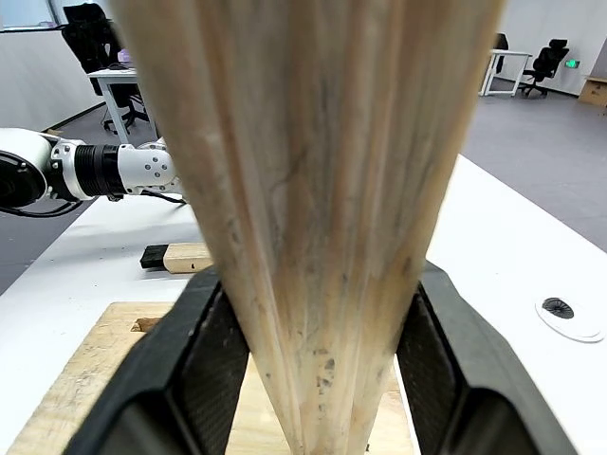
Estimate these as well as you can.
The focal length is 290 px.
is point (432,291) behind point (149,162) depth-wise
[A] Yes [B] No
-> B
Which is the far one, point (60,257) or point (233,336)?
[A] point (233,336) [B] point (60,257)
-> B
Estimate the camera's range to point (494,434).
[A] 0.075 meters [B] 0.051 meters
-> B
What's the camera depth reading for point (130,263)?
[A] 0.360 meters [B] 0.109 meters [C] 0.199 meters [D] 0.060 meters
-> A
Compute the depth of point (292,423) in camera coordinates.
[A] 0.044 meters [B] 0.092 meters [C] 0.063 meters [D] 0.134 meters
-> B
